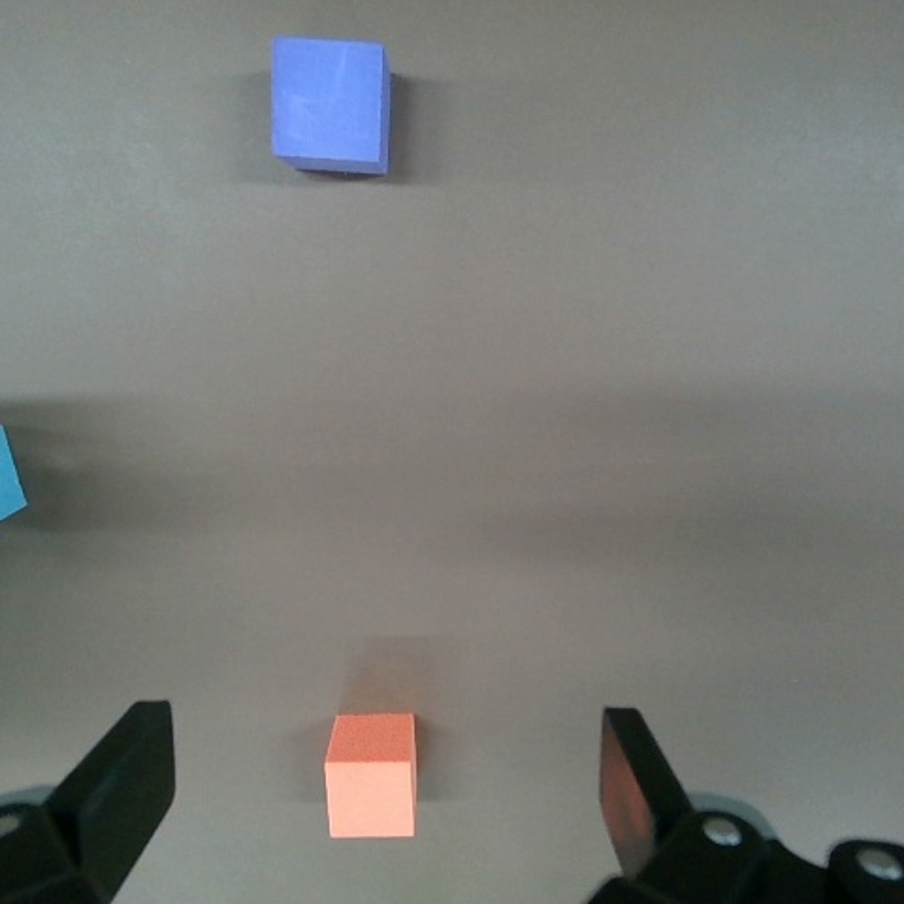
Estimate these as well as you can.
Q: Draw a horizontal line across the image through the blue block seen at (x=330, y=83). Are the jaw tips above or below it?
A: below
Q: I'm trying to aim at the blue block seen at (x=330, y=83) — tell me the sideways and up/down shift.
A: 47mm to the left, 232mm up
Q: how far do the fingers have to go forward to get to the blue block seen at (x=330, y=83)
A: 256mm
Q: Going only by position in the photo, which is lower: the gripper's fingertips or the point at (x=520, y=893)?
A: the point at (x=520, y=893)
